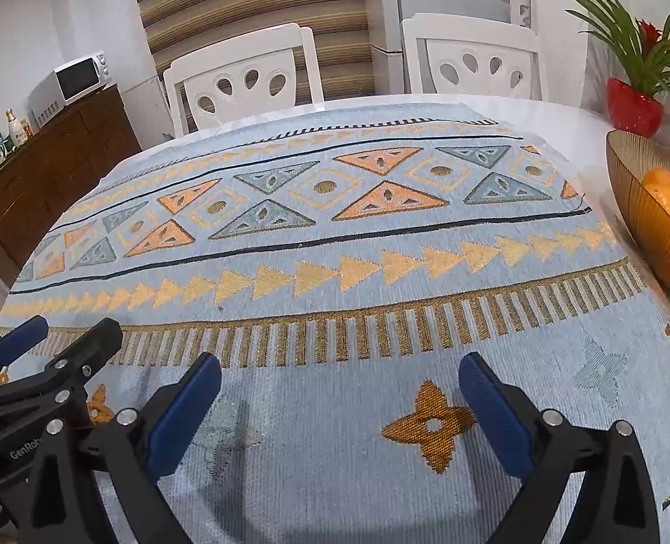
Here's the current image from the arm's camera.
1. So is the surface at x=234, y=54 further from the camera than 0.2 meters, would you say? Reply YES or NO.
YES
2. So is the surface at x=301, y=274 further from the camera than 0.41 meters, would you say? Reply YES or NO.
NO
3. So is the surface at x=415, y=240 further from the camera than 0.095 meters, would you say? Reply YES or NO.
YES
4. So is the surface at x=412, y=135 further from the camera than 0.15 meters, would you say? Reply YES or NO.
YES
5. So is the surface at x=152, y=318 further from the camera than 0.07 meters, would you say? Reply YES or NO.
YES
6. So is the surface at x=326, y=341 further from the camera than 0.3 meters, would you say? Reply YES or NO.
NO
